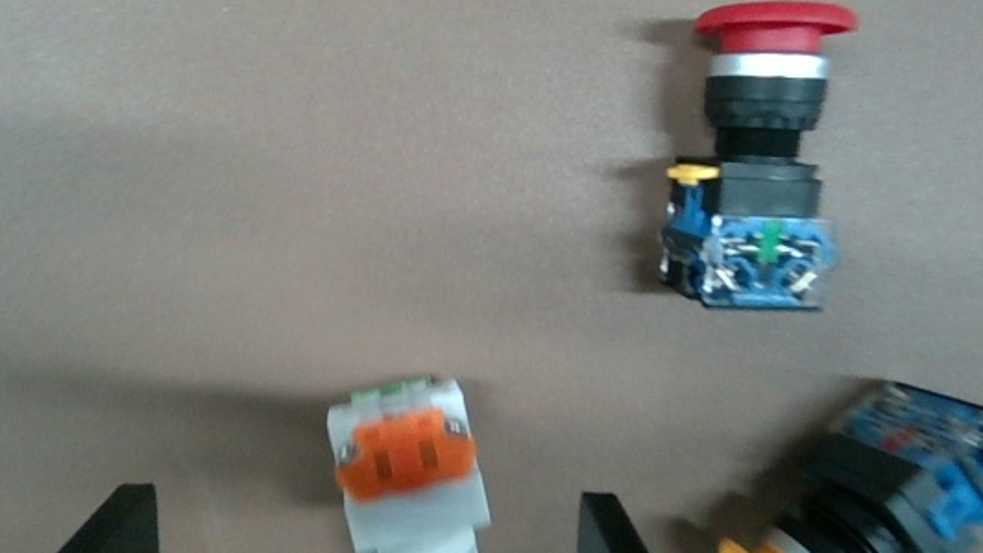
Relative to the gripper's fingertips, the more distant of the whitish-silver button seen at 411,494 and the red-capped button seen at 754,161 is the red-capped button.
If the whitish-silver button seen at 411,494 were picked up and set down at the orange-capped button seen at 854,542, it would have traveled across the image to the right.
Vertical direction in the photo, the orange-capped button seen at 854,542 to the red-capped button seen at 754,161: up.
